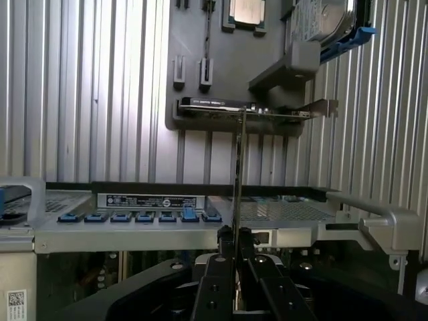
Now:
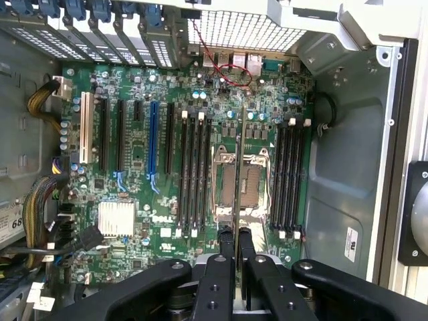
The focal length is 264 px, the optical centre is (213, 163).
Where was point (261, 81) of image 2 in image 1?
hidden
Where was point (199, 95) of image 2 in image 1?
hidden
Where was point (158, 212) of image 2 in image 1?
out of view
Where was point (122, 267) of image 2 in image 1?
out of view
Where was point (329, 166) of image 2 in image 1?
hidden
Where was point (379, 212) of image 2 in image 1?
out of view
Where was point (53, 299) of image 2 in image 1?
out of view
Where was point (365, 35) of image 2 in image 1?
[380, 247]
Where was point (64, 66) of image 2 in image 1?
hidden
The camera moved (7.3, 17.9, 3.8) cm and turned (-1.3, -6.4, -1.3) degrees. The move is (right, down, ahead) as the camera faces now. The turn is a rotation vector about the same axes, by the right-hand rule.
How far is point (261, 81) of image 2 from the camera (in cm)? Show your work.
In image 1: hidden, so can't triangulate
Depth by eye ≈ 33.0 cm
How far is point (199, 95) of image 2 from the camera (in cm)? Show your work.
In image 1: hidden, so can't triangulate
Depth by eye ≈ 33.6 cm
